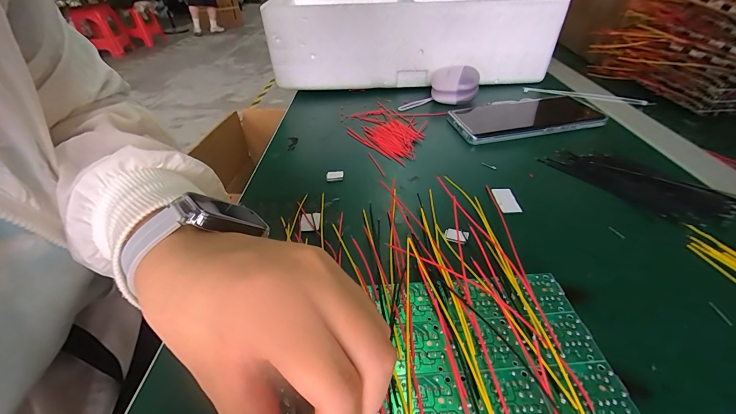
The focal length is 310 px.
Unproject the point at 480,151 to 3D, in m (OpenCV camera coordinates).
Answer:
(0.117, -0.058, 0.325)

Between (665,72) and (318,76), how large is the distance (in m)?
0.432

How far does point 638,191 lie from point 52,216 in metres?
0.413

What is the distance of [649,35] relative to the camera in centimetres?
36.6

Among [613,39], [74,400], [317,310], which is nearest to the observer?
[317,310]

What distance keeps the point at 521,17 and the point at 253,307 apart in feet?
1.435

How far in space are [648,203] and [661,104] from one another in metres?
0.226

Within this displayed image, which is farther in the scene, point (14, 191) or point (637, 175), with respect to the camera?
point (637, 175)

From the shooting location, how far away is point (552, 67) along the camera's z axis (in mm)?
484

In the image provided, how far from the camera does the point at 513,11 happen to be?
36.8 centimetres

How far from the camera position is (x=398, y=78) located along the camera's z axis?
43.9 centimetres

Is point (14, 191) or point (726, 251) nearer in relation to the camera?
point (14, 191)

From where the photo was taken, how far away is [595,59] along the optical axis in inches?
18.96

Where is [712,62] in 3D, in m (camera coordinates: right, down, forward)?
(0.357, -0.150, 0.324)

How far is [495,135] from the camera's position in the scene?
318mm

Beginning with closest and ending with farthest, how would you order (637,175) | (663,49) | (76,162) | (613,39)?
(76,162), (637,175), (663,49), (613,39)

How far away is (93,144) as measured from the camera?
0.197 metres

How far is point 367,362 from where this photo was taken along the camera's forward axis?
0.349ft

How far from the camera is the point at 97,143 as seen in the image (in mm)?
198

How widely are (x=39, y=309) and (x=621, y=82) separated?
2.122ft

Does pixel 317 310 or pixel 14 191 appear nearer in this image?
pixel 317 310

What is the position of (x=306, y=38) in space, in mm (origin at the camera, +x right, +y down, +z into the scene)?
(-79, -219, 406)

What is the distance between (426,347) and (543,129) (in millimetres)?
273
